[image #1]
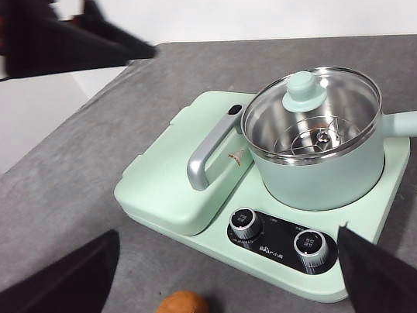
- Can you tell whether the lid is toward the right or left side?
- right
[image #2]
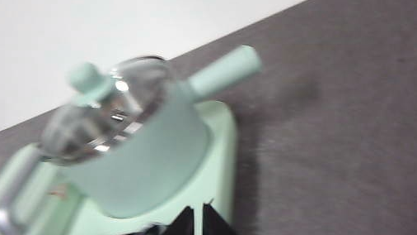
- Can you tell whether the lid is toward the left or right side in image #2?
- left
